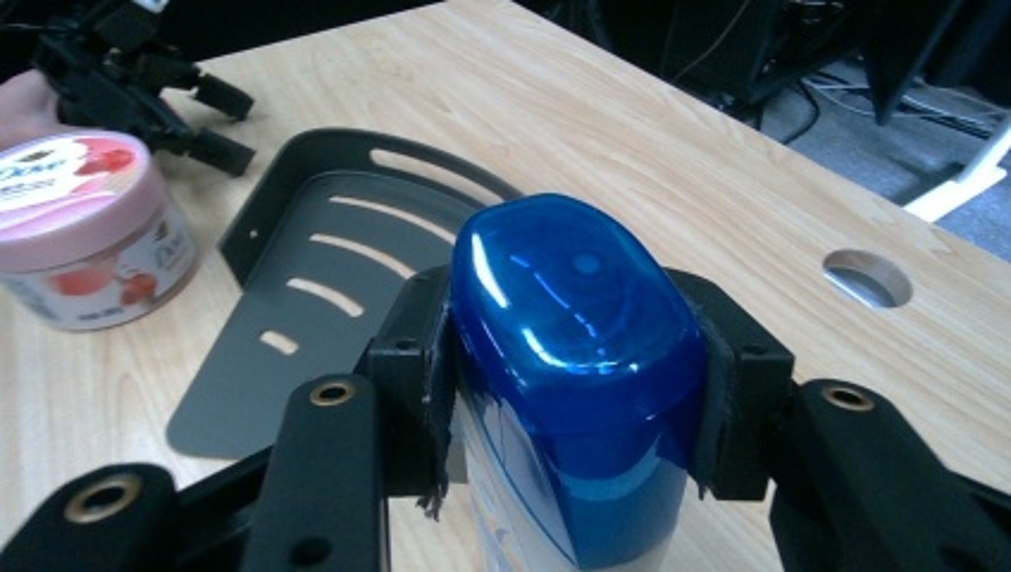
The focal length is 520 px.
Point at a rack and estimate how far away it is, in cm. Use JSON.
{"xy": [320, 275], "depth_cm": 32.0}
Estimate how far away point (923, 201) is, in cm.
131.7
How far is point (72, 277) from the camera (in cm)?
26.3
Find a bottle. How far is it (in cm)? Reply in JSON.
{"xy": [571, 322], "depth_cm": 7.6}
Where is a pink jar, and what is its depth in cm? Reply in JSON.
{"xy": [89, 234], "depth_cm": 25.5}
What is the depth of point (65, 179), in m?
0.27
